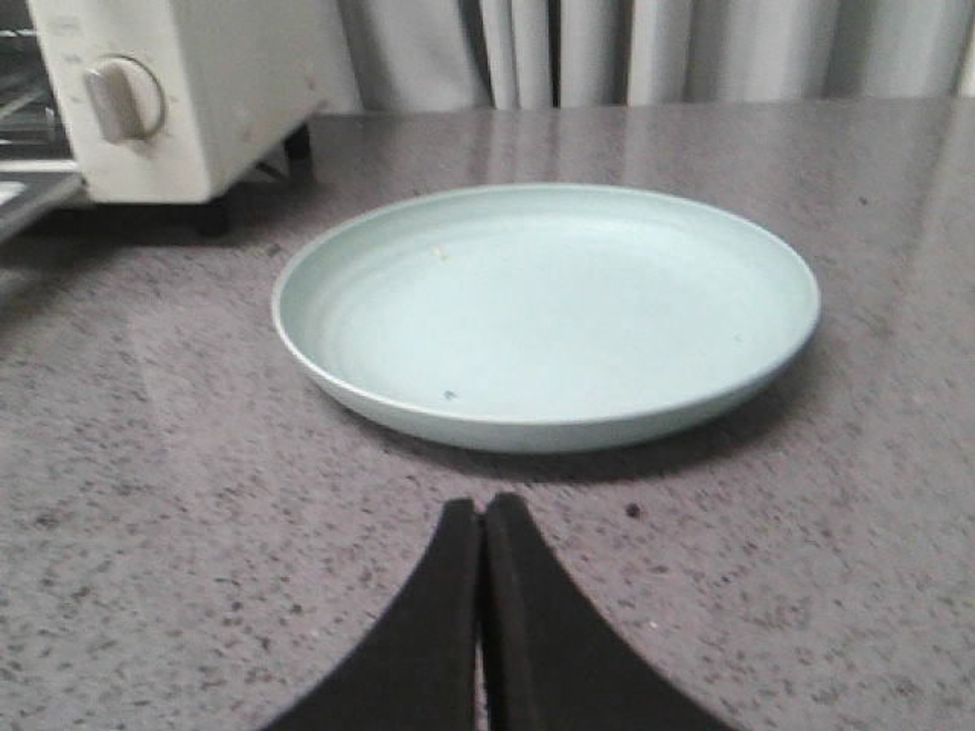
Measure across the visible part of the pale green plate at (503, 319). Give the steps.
Actual size ~ 18.3 cm
Opposite edges: (274, 318), (817, 318)
Apparent size = 817 - 274 = 543 px
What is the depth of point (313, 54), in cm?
49.4
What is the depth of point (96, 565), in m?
0.20
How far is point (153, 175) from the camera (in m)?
0.36
